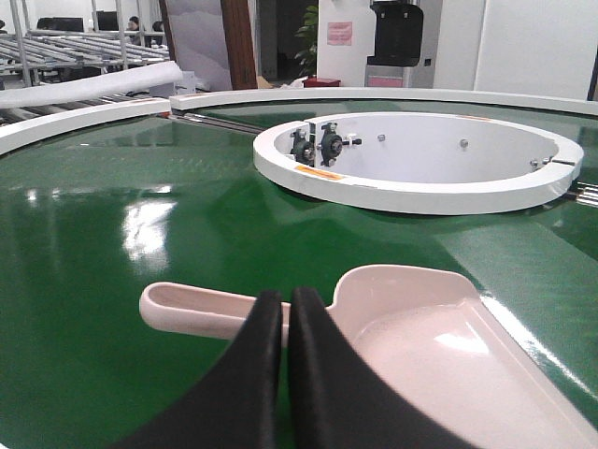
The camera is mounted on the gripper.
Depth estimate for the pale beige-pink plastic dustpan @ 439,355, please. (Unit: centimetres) Approximately 37 cm.
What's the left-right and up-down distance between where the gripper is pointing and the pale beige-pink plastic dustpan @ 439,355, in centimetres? 12 cm to the right, then 17 cm down.
